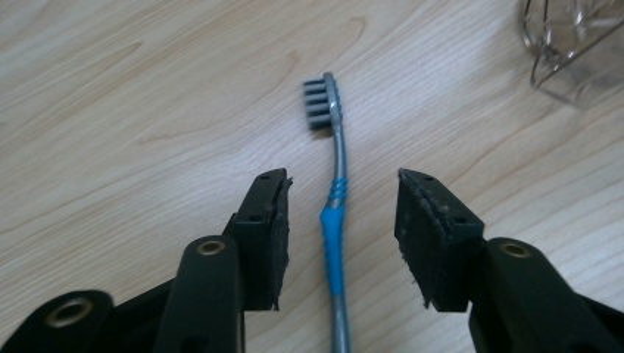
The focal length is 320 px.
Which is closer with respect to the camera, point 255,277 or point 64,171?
point 255,277

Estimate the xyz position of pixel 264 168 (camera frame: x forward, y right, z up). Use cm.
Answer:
(16.3, -2.4, 0.4)

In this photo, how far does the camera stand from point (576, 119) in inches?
5.97

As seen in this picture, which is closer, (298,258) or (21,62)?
(298,258)

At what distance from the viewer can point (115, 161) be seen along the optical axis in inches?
6.77

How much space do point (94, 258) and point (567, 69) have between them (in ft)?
0.83

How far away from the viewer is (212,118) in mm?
172

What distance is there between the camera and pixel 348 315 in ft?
0.47

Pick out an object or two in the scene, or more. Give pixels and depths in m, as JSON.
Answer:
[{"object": "bench", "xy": [147, 111], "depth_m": 0.177}, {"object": "toothbrush", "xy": [334, 221], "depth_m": 0.142}]

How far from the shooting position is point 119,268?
159mm

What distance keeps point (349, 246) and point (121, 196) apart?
0.398ft

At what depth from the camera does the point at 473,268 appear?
0.07 meters

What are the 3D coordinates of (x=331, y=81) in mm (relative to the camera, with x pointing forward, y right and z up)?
(158, 10, 47)

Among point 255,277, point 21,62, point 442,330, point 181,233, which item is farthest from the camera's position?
point 21,62

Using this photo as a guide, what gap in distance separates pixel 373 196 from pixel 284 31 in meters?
0.10

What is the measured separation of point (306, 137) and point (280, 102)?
0.081ft

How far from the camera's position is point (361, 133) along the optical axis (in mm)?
161

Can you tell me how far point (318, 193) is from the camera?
0.515ft
